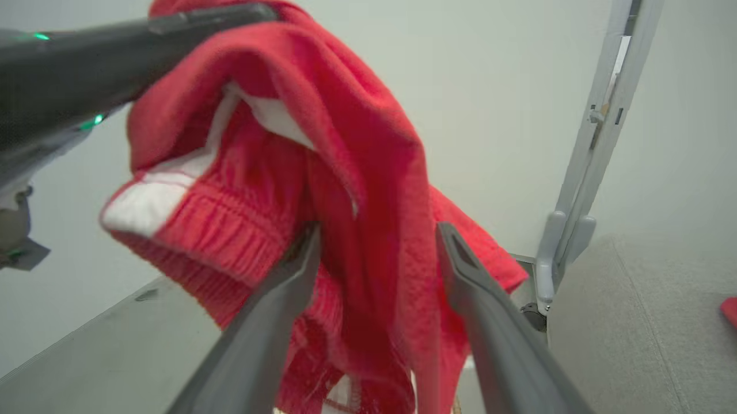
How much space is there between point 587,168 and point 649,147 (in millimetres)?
118

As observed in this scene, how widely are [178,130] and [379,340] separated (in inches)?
4.37

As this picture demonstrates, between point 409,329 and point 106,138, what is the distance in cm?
78.7

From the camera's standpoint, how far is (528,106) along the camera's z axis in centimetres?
65.4

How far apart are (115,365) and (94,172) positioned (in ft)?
1.430

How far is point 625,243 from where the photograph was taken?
427 mm

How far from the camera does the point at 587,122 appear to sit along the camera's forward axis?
2.038ft

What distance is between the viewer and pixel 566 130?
64.3 centimetres

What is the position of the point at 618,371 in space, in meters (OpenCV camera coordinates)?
(0.269, 0.176, 0.291)

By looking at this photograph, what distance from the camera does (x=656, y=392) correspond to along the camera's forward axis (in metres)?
0.245

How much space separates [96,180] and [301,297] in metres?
0.774

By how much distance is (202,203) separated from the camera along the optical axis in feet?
0.259

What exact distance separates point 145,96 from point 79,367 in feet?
2.943

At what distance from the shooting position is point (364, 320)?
125mm

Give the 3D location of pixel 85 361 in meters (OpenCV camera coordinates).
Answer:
(-0.651, 0.359, 0.625)

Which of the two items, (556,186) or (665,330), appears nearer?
(665,330)

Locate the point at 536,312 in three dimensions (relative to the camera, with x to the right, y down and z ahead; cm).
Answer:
(40.1, 25.0, 66.3)

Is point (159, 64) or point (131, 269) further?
point (131, 269)

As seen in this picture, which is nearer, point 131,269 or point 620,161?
point 620,161

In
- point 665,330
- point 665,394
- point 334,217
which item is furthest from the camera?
point 665,330

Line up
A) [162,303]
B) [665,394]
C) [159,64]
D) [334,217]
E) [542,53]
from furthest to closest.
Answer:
[162,303] → [542,53] → [665,394] → [334,217] → [159,64]

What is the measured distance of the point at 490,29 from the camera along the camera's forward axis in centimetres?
62.2

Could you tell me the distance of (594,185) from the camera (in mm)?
661
